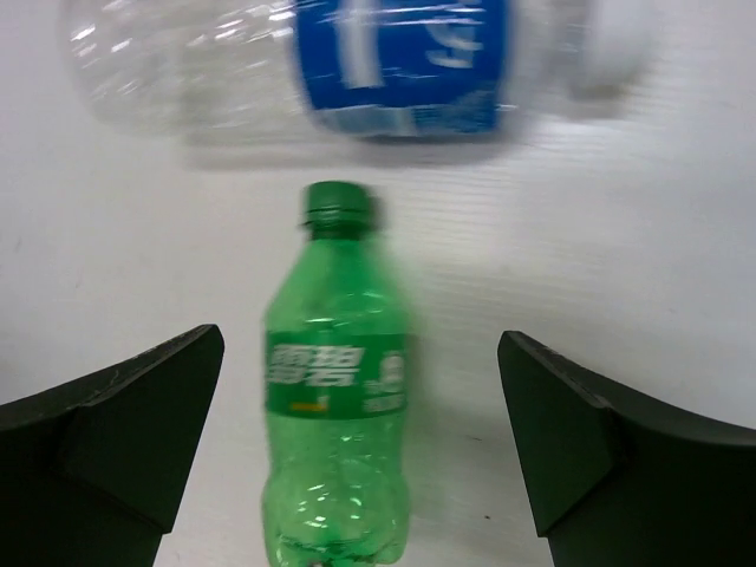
Find x, y, z, in inches, such that the green bottle is at the fingertip point plus (x, y, z) along the camera axes x right, y down, z forward.
Answer: -0.3, -0.2, 0.8
Could you work out the 3D offset from the gripper's fingertips to the blue label? Three numbers please, in inches, along the camera axes: x right, y down, z forward.
Answer: 0.4, -3.5, -0.1
